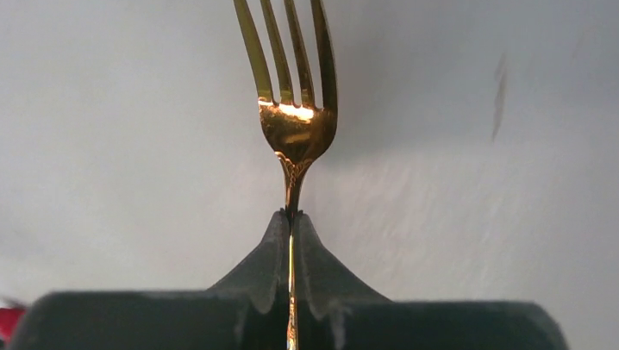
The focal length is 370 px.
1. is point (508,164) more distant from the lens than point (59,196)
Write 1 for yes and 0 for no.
0
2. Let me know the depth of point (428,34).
0.118m
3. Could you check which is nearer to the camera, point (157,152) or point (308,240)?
point (308,240)
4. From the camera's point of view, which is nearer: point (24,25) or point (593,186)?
point (593,186)
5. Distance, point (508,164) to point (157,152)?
0.163m
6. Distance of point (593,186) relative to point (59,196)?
0.304m
